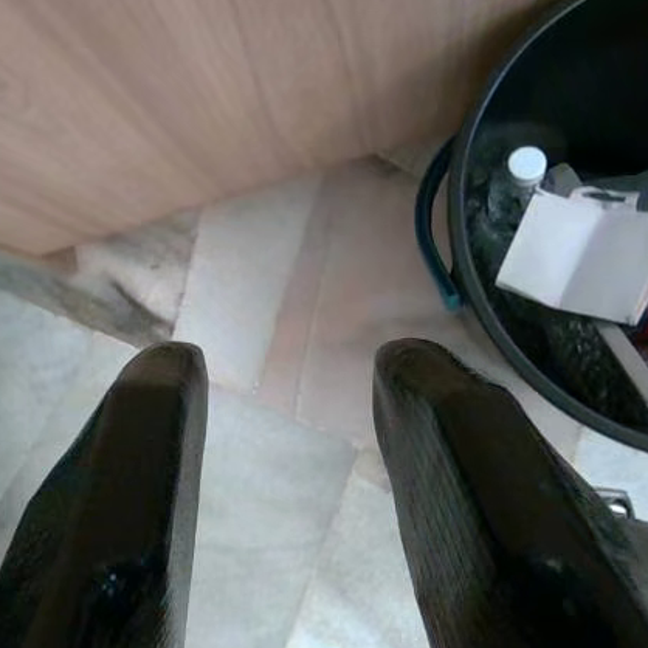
Q: I'm about to grab the white cap seen at 527,162. How wide is it in centimeters? Number only.
A: 3.3
Q: Depth to the white cap seen at 527,162, please. [centimeters] Number only.
A: 50.6
